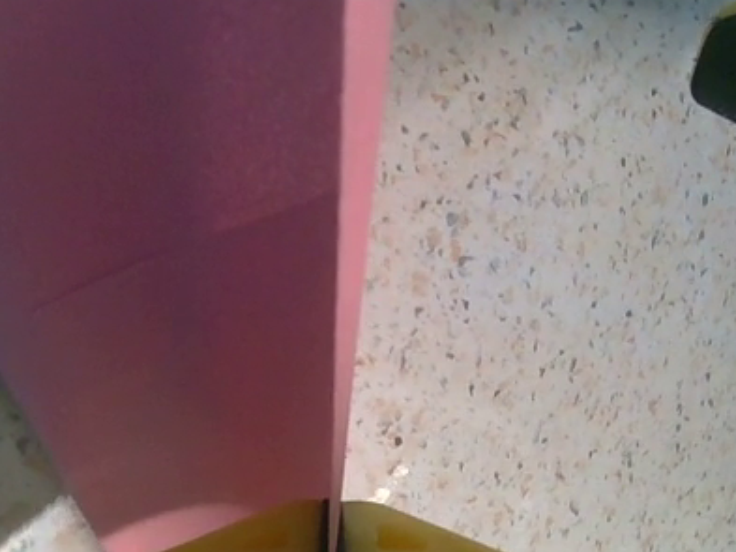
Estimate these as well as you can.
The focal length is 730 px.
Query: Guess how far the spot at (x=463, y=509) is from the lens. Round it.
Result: 16 cm
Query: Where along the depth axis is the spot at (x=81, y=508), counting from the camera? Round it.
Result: 10 cm
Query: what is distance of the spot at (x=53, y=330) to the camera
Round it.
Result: 9 cm
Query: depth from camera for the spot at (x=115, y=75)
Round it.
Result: 9 cm
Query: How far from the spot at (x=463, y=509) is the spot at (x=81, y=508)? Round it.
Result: 9 cm
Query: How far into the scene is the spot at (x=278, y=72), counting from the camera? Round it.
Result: 11 cm
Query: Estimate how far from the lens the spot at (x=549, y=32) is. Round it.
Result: 16 cm
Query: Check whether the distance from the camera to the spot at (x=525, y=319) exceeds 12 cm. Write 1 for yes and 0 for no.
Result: 1
